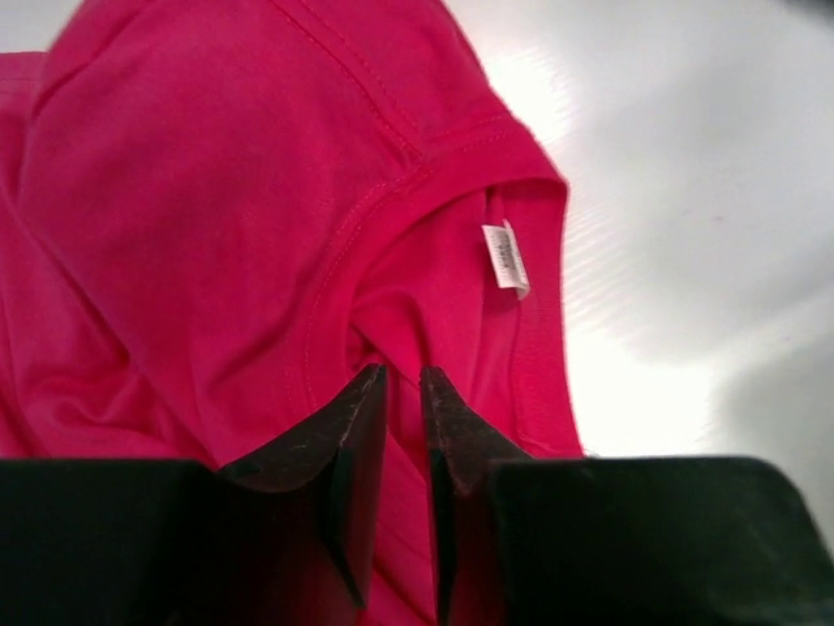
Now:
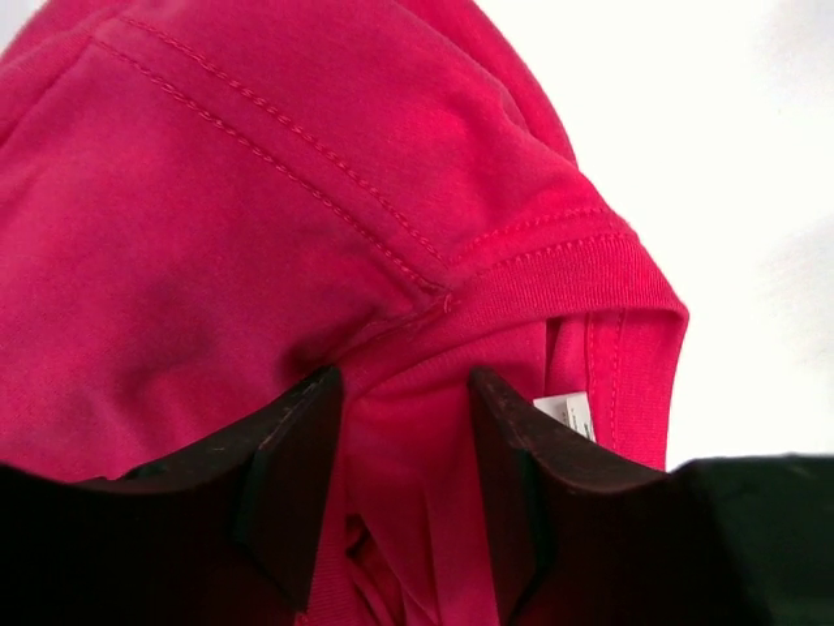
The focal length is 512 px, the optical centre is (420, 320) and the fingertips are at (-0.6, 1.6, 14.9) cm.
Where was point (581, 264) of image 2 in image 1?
[501, 151]
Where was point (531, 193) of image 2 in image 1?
[469, 102]
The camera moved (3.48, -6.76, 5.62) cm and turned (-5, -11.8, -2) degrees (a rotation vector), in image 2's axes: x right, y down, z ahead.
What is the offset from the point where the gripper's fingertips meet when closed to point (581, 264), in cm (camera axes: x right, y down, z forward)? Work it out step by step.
Same point in image 1: (501, 151)
Lens distortion: small
With the camera's turn undone = (501, 151) rotated by (5, 11.8, 2) degrees = (627, 93)
Disparity in y = 93 - 264 = -171 px
Pixels from centre = 93 - 320 = -227 px
Depth = (focal length * move down - pixels from centre * move ahead) / disparity = (512 * (-6.76) - (-227) * 5.62) / (-171) = (-3461.12 - (-1275.74)) / (-171) = -2185.38 / (-171) = 12.8 cm
Right of the camera = (x - centre x) * depth / focal length = (581 - 420) * 12.8 / 512 = 4.0 cm
Down from the camera = (y - centre y) * depth / focal length = (264 - 320) * 12.8 / 512 = -1.4 cm
From the fingertips = (right, down, depth) - fingertips = (4.0, -1.4, 12.8) - (-0.6, 1.6, 14.9) = (4.6, -3.0, -2.1) cm
If I closed now, would that point be between the fingertips? no
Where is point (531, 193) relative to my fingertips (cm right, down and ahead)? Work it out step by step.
Same point in image 1: (469, 102)
Lens distortion: small
With the camera's turn undone = (469, 102) rotated by (5, 11.8, 2) degrees = (593, 39)
Disparity in y = 39 - 193 = -154 px
Pixels from centre = 39 - 320 = -281 px
Depth = (focal length * move down - pixels from centre * move ahead) / disparity = (512 * (-6.76) - (-281) * 5.62) / (-154) = (-3461.12 - (-1579.22)) / (-154) = -1881.9 / (-154) = 12.2 cm
Right of the camera = (x - centre x) * depth / focal length = (531 - 420) * 12.2 / 512 = 2.6 cm
Down from the camera = (y - centre y) * depth / focal length = (193 - 320) * 12.2 / 512 = -3.0 cm
From the fingertips = (right, down, depth) - fingertips = (2.6, -3.0, 12.2) - (-0.6, 1.6, 14.9) = (3.2, -4.6, -2.7) cm
If I closed now, would that point be between the fingertips? no
